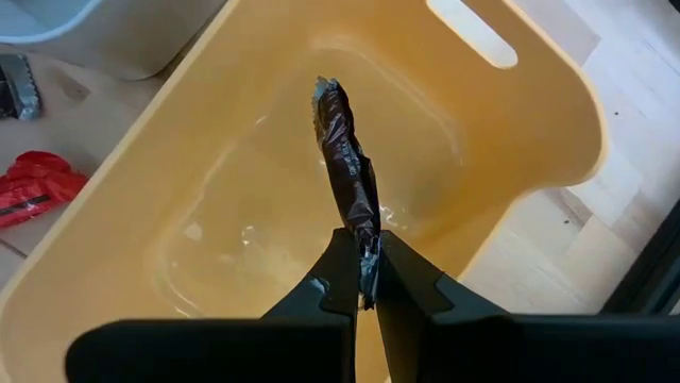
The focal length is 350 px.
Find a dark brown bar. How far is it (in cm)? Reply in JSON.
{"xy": [349, 175], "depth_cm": 10.8}
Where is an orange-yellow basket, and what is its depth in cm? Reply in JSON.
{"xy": [531, 117], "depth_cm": 15.0}
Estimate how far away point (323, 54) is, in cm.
18.6
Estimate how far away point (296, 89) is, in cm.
18.5
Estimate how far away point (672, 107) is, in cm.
22.8
